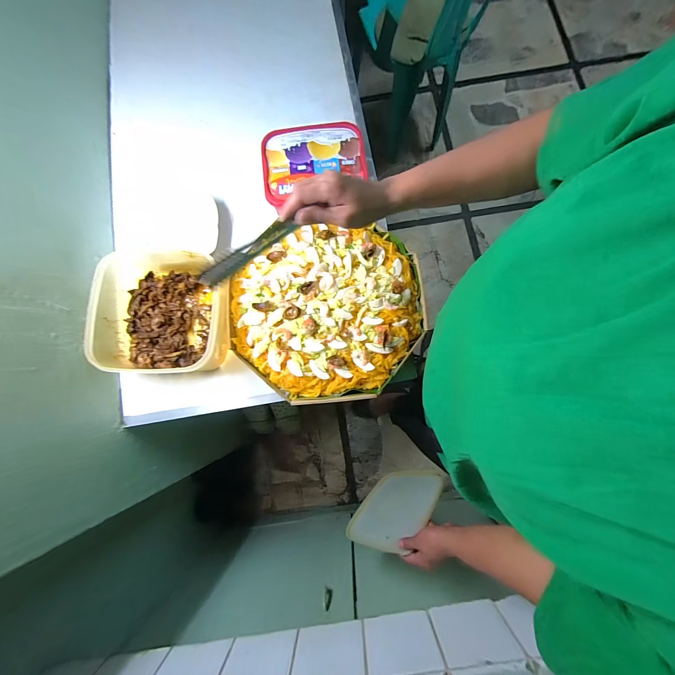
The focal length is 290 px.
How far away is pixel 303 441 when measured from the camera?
123.7 centimetres

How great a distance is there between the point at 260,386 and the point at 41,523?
1.095ft

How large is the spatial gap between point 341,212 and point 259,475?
114.2 centimetres

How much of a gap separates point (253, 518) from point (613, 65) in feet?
8.569

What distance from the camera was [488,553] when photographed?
0.396m

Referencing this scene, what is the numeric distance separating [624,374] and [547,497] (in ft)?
0.266

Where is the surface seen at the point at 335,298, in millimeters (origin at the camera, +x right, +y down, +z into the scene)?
(-3, -71, 530)

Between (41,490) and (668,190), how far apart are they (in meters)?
0.683

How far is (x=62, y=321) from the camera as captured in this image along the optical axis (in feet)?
1.525

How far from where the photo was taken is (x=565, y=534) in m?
0.169

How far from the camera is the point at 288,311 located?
526 millimetres

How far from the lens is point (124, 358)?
0.549m

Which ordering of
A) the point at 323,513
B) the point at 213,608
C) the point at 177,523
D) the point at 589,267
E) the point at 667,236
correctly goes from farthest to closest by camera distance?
1. the point at 323,513
2. the point at 177,523
3. the point at 213,608
4. the point at 589,267
5. the point at 667,236

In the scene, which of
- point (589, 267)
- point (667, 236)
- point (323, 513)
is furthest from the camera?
point (323, 513)

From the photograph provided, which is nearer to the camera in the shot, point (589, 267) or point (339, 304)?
point (589, 267)

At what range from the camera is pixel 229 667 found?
43.7 cm

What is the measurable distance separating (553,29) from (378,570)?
2397mm

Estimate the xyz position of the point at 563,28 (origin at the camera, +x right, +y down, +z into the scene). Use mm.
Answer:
(1103, -1511, 1426)

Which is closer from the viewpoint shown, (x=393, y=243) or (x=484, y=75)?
(x=393, y=243)

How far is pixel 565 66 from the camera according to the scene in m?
1.422

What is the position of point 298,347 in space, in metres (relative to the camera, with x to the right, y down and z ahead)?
(-0.069, 0.019, 0.516)

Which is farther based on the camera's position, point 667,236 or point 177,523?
point 177,523

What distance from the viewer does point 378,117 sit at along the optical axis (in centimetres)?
138.4
